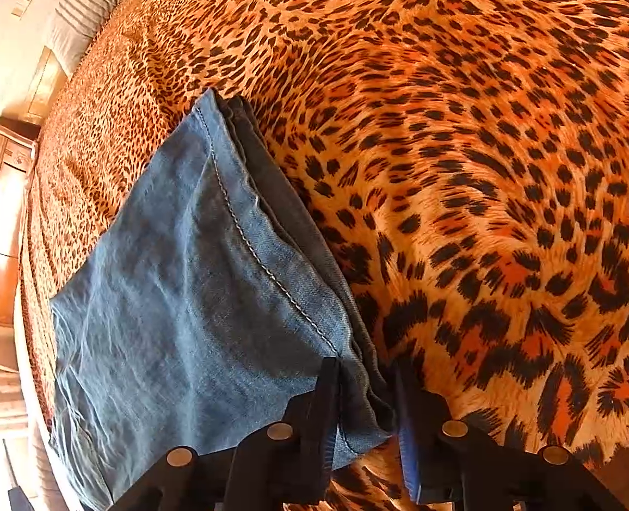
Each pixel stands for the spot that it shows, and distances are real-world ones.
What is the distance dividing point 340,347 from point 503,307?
6.0cm

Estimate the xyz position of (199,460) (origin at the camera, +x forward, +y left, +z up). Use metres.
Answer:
(0.067, 0.030, -0.049)

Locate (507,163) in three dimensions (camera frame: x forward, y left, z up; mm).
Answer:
(108, -71, 36)

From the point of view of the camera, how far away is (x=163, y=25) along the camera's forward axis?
34.6 cm

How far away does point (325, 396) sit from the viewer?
0.292ft

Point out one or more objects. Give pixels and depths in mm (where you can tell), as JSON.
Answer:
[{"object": "wooden nightstand", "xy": [4, 221]}, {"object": "striped pillow", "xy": [86, 9]}, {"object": "jeans", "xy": [195, 287], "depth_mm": 156}]

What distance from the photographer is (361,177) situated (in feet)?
0.47

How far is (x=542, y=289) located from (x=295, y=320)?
0.309ft

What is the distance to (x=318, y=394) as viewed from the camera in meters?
0.09

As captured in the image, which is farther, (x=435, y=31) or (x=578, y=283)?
(x=435, y=31)

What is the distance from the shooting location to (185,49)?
276 millimetres

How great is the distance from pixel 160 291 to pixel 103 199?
211 mm

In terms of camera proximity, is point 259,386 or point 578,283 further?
point 259,386

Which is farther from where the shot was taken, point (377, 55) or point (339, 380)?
point (377, 55)

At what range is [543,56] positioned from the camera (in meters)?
0.10

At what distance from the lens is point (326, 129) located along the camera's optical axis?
15.6cm

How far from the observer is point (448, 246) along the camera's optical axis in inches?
4.60

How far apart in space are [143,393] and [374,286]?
175 millimetres
